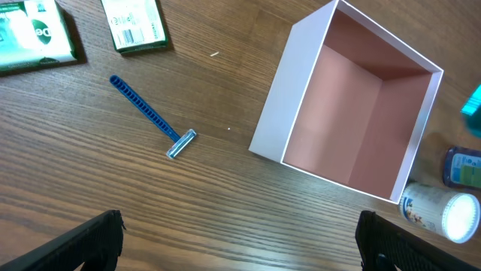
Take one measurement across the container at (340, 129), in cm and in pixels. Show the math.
Real size ≈ 20.9 cm
Edge pixels: (277, 70), (425, 123)
Size in the image = √((425 − 277)² + (123 − 70)²) = 157 px
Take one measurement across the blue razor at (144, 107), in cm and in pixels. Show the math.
Real size ≈ 11.5 cm
Edge pixels: (112, 75), (184, 147)
Size in the image = √((184 − 112)² + (147 − 75)²) = 102 px
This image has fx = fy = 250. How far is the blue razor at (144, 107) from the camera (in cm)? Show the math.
Depth = focal length × real size ÷ size in the image = 250 × 11.5 ÷ 102 = 28.2 cm
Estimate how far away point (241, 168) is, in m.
0.34
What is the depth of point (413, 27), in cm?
42.2
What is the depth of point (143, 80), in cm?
28.9
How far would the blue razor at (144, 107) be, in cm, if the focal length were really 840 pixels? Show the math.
Depth = focal length × real size ÷ size in the image = 840 × 11.5 ÷ 102 = 94.7 cm
